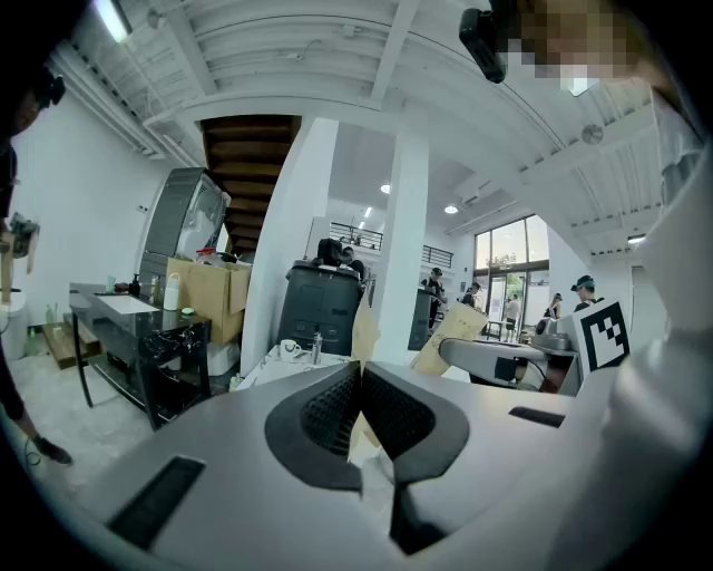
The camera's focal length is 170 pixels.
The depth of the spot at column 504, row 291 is 495.2 cm.
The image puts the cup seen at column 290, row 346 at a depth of 76.5 cm.
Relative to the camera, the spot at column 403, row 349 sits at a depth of 94.9 cm.
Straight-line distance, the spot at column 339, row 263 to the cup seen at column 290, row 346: 74.1 cm.
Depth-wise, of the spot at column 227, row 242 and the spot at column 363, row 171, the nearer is the spot at column 227, row 242.
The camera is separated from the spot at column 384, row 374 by 9.1 cm.
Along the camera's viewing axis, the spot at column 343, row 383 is 8.7 cm out.
